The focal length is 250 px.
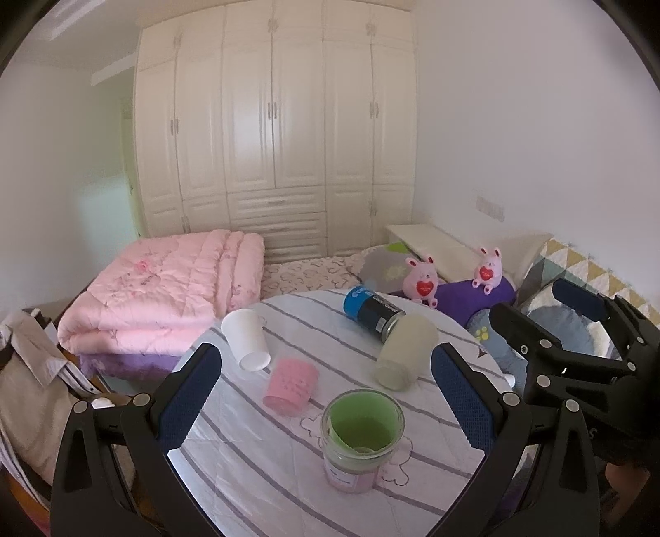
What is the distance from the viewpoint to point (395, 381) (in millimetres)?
319

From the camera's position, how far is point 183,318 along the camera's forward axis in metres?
0.783

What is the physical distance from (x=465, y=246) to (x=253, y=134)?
1.686 meters

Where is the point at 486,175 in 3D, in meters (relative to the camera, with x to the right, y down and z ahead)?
(0.937, -0.558, 1.175)

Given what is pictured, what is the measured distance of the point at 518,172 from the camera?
3.053 ft

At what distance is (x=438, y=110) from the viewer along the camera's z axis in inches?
57.34

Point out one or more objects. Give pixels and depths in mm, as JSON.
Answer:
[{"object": "blue-and-black can", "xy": [372, 313], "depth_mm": 422}, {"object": "folded pink quilt", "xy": [165, 298], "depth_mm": 829}]

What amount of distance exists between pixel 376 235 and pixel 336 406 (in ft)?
6.861

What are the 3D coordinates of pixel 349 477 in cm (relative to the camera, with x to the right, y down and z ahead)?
(2.2, 17.9, 16.7)

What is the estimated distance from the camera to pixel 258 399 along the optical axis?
0.321 m

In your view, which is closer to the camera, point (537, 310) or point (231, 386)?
point (231, 386)

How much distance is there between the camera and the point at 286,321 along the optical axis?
1.581ft

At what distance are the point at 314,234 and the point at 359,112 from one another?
107.7 cm

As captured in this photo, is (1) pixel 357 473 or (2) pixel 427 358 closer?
(1) pixel 357 473

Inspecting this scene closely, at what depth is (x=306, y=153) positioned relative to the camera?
1796 millimetres

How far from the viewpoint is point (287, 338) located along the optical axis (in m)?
0.441

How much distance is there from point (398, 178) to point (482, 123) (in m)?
0.944

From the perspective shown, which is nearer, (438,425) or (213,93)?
(438,425)
